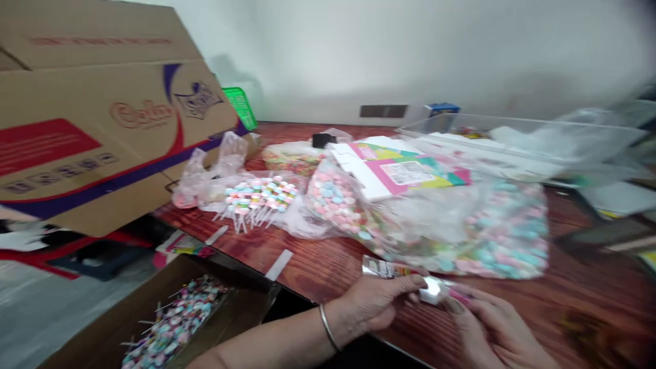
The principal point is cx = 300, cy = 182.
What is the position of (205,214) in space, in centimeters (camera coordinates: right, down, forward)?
(-31.7, 14.0, 54.0)

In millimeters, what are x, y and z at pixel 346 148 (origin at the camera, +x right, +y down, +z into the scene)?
(137, -138, 487)

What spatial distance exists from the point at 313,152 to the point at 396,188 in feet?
1.103

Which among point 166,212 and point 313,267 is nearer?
point 313,267

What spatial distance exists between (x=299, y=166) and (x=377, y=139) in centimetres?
29.4

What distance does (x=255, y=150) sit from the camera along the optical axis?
80.4 cm

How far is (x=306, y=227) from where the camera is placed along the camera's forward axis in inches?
16.52

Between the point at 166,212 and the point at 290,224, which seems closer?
the point at 290,224

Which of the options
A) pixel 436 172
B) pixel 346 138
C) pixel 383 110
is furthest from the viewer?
pixel 383 110

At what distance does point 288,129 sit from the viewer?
1198 mm

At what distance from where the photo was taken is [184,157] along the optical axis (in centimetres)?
54.7

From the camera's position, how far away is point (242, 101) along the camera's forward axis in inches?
40.98

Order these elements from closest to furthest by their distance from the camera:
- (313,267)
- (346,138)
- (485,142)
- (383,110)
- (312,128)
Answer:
(313,267), (485,142), (346,138), (383,110), (312,128)

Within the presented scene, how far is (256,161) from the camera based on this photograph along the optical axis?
795 mm

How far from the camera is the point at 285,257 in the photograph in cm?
39.1

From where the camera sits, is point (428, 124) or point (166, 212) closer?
point (166, 212)

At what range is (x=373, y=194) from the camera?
1.183 ft

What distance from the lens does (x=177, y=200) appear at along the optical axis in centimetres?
55.7

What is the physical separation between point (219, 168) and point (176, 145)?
0.160 meters

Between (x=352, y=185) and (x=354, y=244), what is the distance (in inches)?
7.49

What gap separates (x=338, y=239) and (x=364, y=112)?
102.4cm

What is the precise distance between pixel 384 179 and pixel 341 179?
0.103 metres

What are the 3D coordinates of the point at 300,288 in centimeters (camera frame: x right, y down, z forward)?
(-0.1, 28.9, 33.4)
